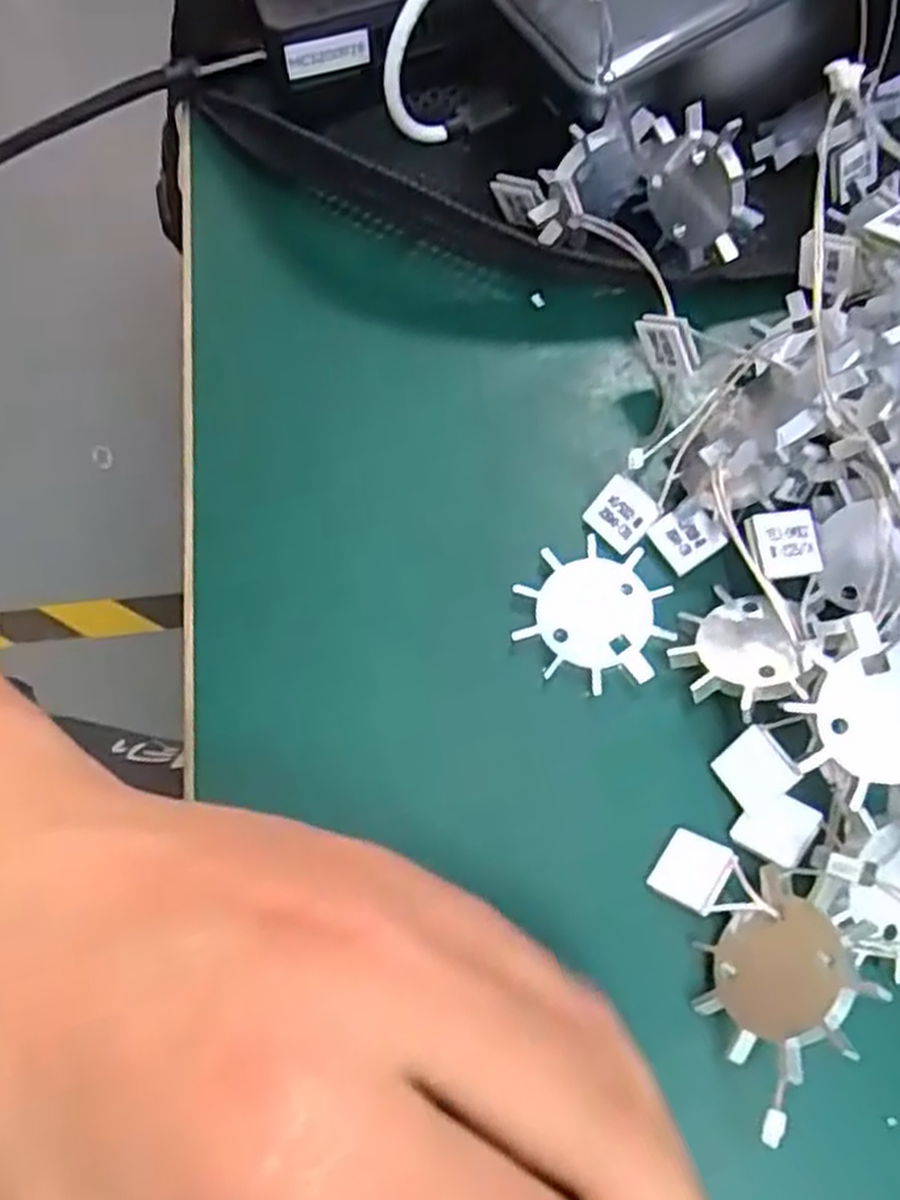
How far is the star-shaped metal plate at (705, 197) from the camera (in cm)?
24.7
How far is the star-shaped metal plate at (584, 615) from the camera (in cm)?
23.1
